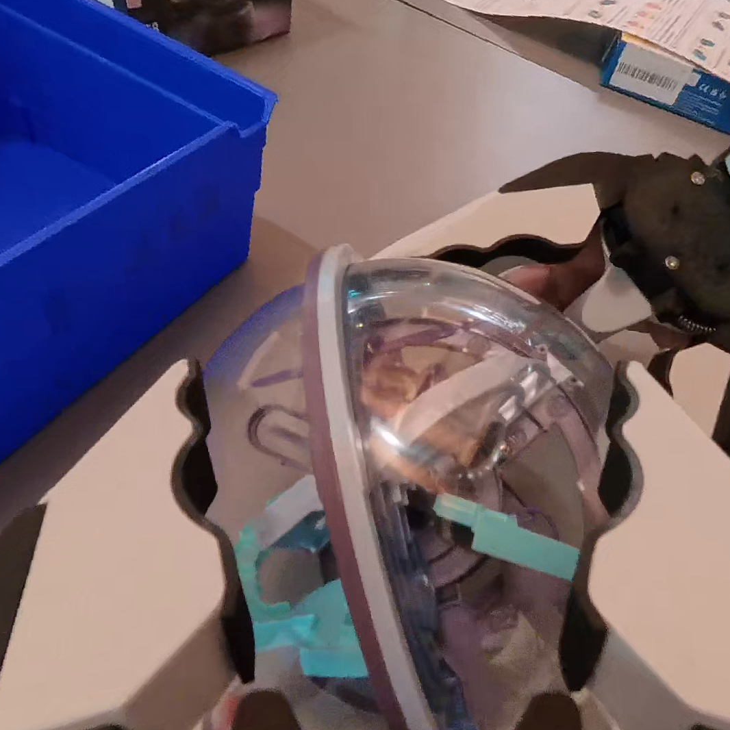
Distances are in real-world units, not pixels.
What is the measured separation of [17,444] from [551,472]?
236mm

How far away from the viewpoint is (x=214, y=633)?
0.220ft

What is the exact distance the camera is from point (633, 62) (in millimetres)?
615

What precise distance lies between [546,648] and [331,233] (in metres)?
0.318

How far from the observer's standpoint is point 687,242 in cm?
21.9

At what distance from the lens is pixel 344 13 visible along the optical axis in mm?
620

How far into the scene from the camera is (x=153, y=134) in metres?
0.342

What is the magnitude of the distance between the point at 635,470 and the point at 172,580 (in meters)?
0.075

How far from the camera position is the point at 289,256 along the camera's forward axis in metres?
0.372

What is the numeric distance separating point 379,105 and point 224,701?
0.479 meters

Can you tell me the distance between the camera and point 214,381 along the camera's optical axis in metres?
0.164

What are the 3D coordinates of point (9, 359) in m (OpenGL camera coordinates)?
(-0.134, 0.000, -0.224)

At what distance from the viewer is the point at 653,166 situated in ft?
0.747

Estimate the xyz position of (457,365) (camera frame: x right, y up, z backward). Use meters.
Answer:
(0.024, -0.001, -0.142)

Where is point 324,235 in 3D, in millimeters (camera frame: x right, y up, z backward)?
(-25, 85, -391)

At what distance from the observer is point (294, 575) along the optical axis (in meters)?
0.133
